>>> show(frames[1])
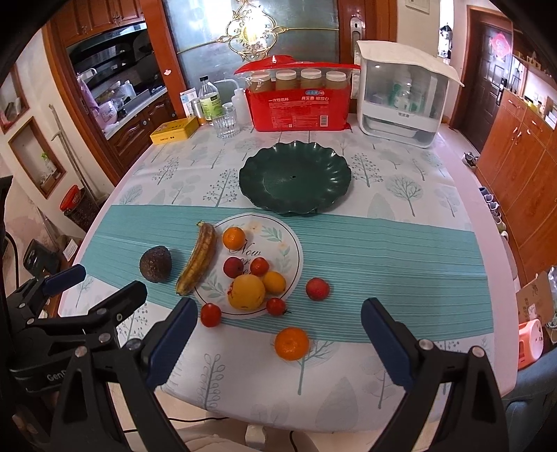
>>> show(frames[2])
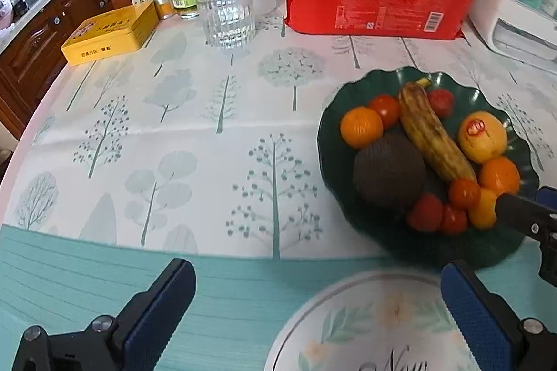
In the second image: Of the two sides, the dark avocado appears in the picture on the right.
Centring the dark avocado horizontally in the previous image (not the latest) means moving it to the right.
